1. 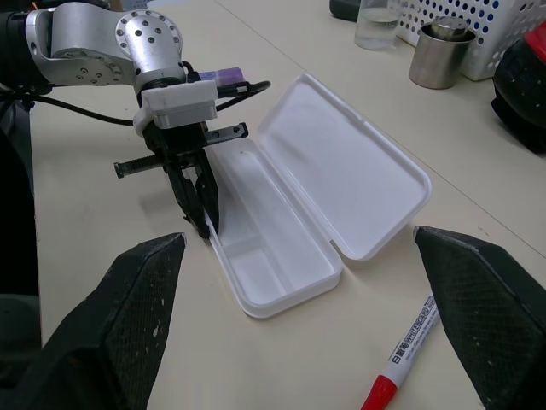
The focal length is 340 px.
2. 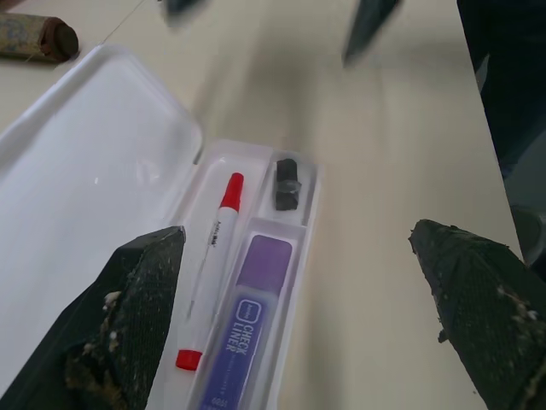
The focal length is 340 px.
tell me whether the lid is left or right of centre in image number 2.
Left.
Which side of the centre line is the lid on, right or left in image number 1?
Right.
